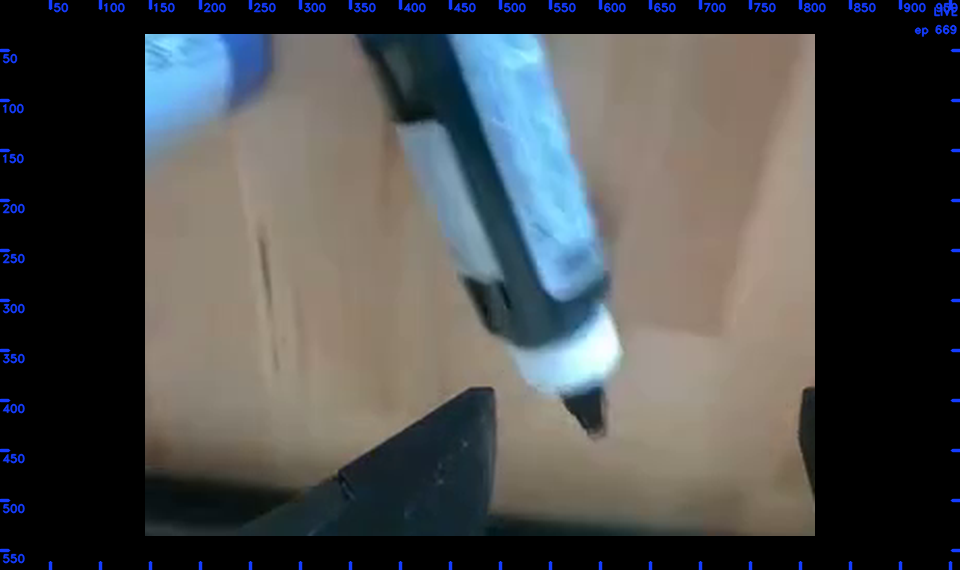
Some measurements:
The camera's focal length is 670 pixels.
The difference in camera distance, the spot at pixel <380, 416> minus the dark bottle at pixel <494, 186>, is seventy-nine millimetres.
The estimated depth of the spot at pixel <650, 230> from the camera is one hundred seventy-six millimetres.
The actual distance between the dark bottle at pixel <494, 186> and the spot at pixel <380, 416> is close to one hundred six millimetres.
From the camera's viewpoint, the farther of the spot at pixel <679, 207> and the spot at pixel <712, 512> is the spot at pixel <712, 512>.
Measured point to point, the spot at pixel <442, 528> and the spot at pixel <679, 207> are one hundred eighteen millimetres apart.
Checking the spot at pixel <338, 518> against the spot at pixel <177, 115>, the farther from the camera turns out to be the spot at pixel <177, 115>.
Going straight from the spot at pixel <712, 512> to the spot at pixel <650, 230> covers one hundred nine millimetres.
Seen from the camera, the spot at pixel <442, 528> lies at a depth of eighty millimetres.
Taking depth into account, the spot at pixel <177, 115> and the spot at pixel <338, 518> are ninety-six millimetres apart.
